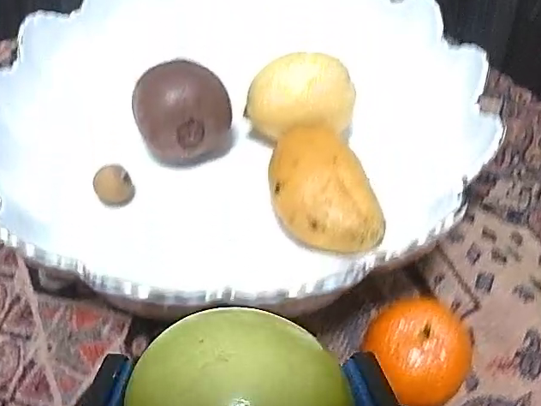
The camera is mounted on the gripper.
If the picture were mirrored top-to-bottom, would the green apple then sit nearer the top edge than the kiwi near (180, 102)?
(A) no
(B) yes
B
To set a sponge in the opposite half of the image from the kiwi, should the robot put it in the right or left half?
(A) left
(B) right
B
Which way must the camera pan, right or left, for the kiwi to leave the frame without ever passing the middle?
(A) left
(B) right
B
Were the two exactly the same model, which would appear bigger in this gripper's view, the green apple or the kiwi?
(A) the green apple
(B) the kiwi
A
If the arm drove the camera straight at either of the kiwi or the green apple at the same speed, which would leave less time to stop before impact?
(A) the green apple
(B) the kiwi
A
